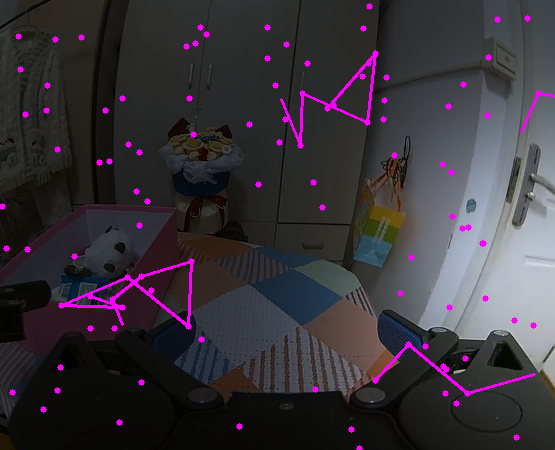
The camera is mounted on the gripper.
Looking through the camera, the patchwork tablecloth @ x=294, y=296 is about 46.4cm away.
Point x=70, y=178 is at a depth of 108.7cm.
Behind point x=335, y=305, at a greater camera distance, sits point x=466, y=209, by 11.6cm.
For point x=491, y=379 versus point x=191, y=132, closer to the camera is point x=491, y=379.
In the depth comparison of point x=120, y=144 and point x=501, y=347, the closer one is point x=501, y=347.
